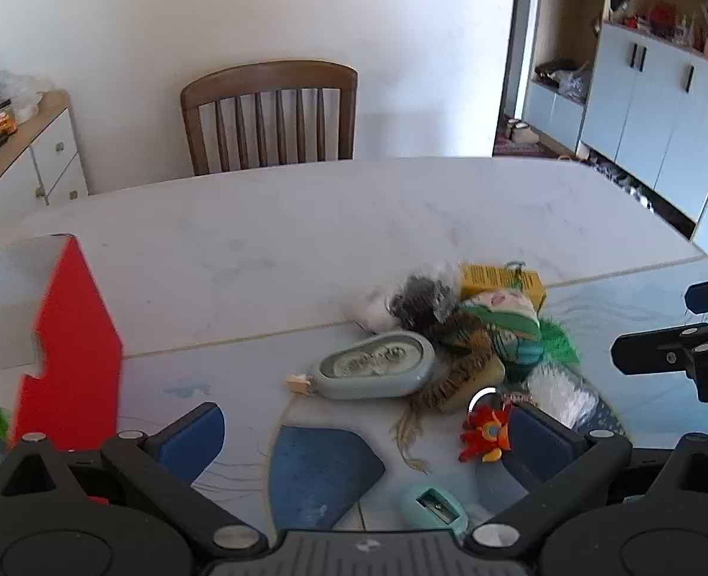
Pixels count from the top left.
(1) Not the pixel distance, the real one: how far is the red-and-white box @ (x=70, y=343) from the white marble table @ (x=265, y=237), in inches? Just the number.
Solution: 9.9
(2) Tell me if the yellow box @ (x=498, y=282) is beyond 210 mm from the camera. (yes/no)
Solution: Yes
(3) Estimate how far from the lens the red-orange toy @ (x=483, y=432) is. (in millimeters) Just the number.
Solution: 255
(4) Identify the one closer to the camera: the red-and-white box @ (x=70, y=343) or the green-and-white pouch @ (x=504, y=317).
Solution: red-and-white box
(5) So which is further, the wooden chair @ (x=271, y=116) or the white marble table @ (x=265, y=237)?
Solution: wooden chair
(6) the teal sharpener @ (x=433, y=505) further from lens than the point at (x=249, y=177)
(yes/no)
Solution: No
